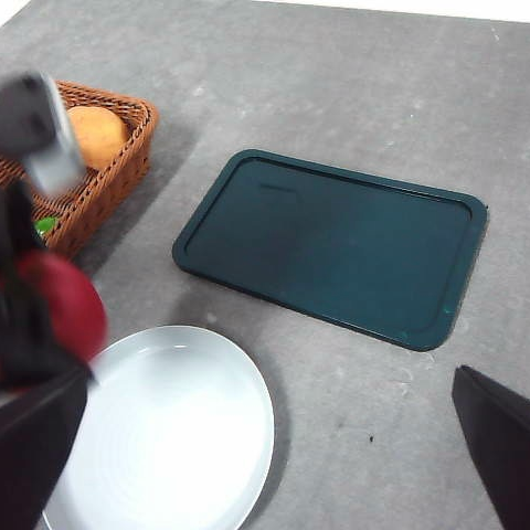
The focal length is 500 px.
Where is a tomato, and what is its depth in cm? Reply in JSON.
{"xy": [67, 304], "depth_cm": 27.3}
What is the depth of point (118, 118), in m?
0.531
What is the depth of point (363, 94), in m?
0.571
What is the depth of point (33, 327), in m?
0.249
